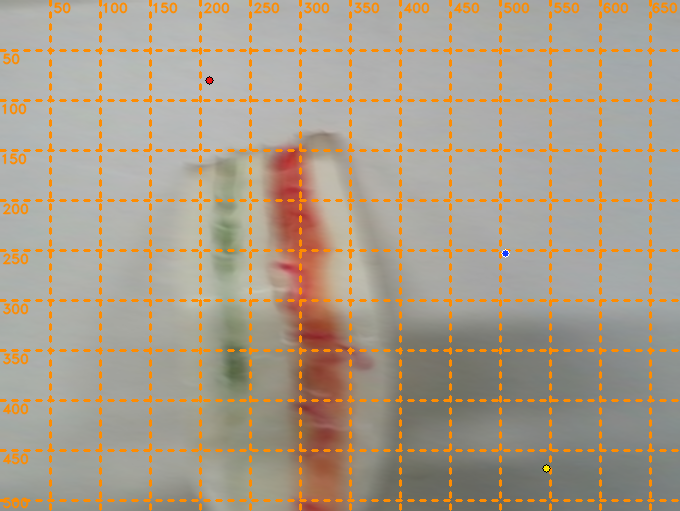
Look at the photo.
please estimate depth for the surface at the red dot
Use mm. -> 202
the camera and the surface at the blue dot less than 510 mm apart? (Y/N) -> Y
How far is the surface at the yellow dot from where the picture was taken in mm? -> 208
